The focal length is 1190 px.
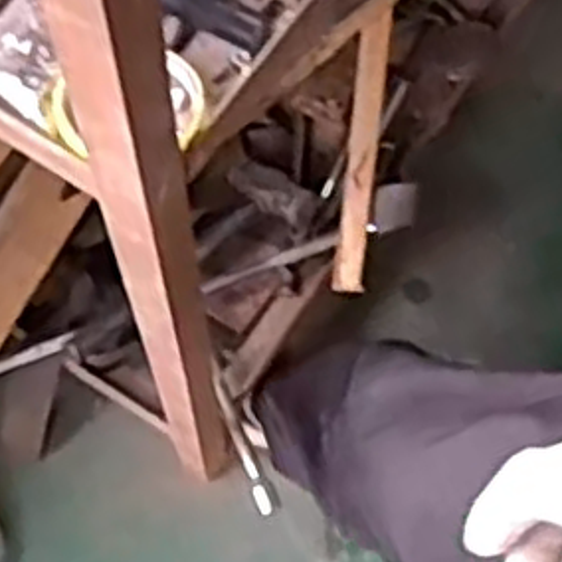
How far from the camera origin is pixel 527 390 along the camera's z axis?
78.6 cm

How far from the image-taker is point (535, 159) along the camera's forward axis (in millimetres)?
1530

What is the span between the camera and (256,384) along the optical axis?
52.86 inches

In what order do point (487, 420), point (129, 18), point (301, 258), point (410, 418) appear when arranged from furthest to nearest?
point (301, 258) > point (410, 418) > point (487, 420) > point (129, 18)

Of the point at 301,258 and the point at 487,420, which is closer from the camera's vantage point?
the point at 487,420

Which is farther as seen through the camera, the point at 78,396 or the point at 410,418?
the point at 78,396

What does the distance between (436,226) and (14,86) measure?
31.58 inches

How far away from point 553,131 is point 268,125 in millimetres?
385

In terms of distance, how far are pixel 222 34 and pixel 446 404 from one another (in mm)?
290

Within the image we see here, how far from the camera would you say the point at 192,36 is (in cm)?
77.6

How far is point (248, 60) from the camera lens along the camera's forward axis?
770 millimetres

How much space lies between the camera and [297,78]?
1.390 metres

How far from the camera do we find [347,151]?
1.356 metres

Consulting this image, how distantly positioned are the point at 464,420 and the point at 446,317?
0.677 metres

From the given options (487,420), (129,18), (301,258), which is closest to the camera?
(129,18)

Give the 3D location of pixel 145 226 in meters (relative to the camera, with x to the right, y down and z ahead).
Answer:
(-0.082, -0.033, 0.737)

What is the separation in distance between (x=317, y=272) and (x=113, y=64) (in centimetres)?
83.7

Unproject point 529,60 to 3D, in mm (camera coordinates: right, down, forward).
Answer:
(320, -285, 1517)

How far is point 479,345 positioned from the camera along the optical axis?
4.731 feet

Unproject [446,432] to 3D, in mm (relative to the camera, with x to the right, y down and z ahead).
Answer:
(112, 102, 799)

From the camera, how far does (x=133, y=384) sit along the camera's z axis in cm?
133.0

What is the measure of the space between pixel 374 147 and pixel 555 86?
1.060ft
